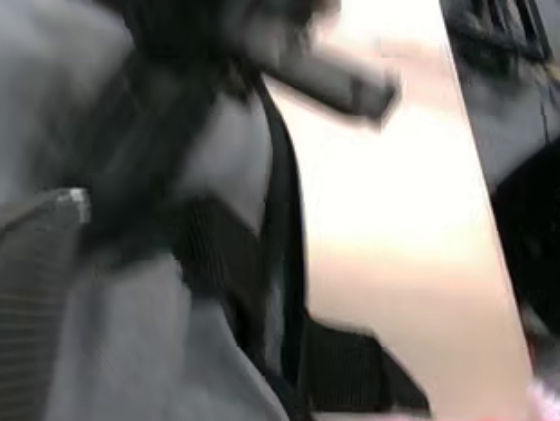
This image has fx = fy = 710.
**Depth of the point at column 199, row 15 from the viewer?
[A] 17.8 centimetres
[B] 12.4 centimetres
[C] 8.7 centimetres
[D] 25.6 centimetres**
[A]

**How far apart are the point at column 55, row 201 and the point at column 58, row 232 in real space, point to point?**
0.4 centimetres.

**Please tell me whether the point at column 315, row 4 or the point at column 55, row 201 is farther from the camera.
[A] the point at column 55, row 201
[B] the point at column 315, row 4**
[B]

**Next: the point at column 87, row 123 or the point at column 58, row 232, which is closer to the camera?
[A] the point at column 58, row 232
[B] the point at column 87, row 123**
[A]

**How far back from the lens is the point at column 273, row 402?
[A] 27.1 centimetres
[B] 17.7 centimetres**
[B]

